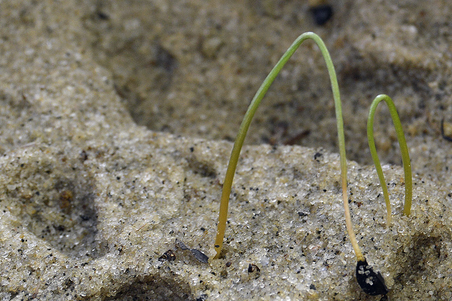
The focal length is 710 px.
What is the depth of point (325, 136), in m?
0.084
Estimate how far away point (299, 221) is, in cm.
6.7
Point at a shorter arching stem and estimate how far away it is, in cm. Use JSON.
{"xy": [403, 154], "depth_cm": 6.3}
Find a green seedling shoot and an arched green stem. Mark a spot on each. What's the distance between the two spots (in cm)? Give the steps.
Green seedling shoot: pixel (362, 265), depth ≈ 6.1 cm
Arched green stem: pixel (246, 127), depth ≈ 6.0 cm
Gap across the image ≈ 1.6 cm
Depth gap = 6.1 - 6.0 = 0.1 cm
Total distance = √(gap across the image² + depth gap²) = √(1.6² + 0.1²) = 1.6 cm
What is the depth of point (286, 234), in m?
0.066
